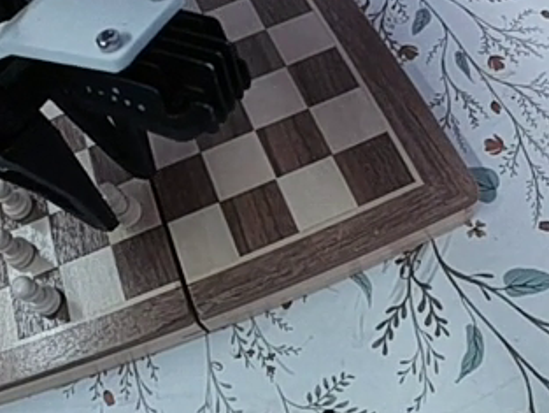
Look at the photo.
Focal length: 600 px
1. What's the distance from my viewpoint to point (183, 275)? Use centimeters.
27.6
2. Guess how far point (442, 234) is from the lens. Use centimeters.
29.0
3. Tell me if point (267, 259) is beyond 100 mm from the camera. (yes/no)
yes
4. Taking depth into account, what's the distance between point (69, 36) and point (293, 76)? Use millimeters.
167
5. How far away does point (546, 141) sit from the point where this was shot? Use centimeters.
30.2
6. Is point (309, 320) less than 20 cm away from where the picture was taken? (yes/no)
no
